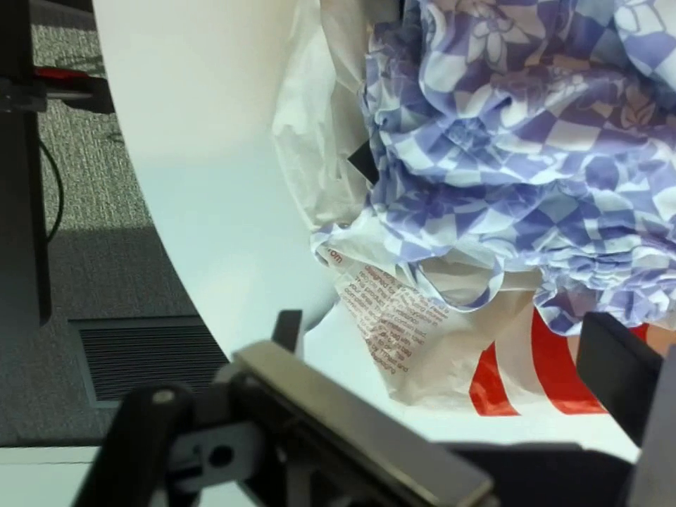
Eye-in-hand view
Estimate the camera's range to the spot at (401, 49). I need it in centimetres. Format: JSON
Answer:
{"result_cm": 23.5}
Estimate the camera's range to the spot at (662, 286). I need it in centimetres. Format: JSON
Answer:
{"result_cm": 24.9}
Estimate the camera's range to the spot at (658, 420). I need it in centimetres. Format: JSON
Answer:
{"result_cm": 9.2}
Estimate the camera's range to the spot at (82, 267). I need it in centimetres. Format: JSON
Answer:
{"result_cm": 123.3}
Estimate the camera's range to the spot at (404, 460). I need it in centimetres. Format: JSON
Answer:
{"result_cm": 7.9}
